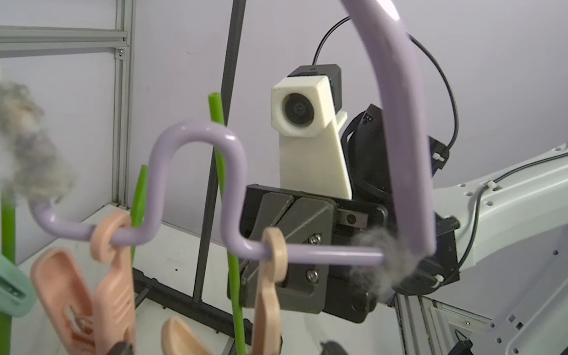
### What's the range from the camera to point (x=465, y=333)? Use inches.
about 29.4in

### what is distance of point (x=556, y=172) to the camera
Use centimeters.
about 37.0cm

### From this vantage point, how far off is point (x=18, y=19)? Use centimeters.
about 47.2cm

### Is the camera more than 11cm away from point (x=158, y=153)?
no

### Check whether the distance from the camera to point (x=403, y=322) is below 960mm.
yes

